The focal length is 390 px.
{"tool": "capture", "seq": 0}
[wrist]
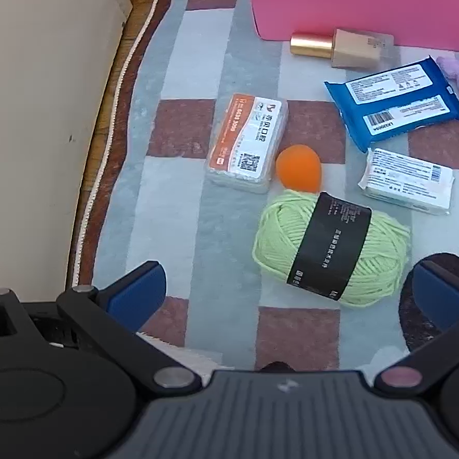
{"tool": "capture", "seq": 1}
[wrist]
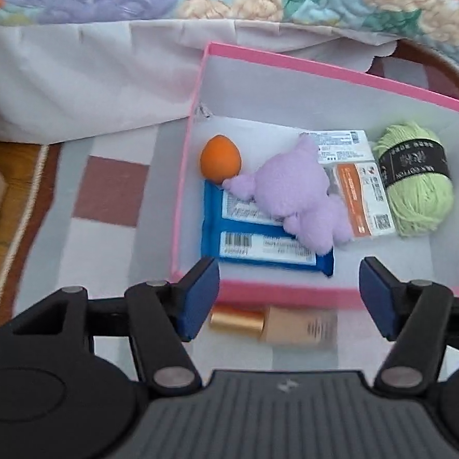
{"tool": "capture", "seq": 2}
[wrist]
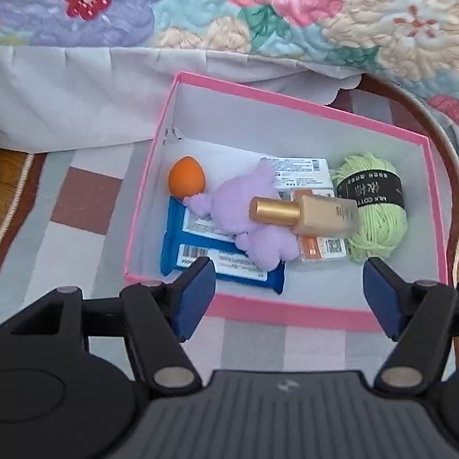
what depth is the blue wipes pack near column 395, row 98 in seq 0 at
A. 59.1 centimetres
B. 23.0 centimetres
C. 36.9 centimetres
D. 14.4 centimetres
C. 36.9 centimetres
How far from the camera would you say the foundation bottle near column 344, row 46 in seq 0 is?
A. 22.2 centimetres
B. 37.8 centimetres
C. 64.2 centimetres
B. 37.8 centimetres
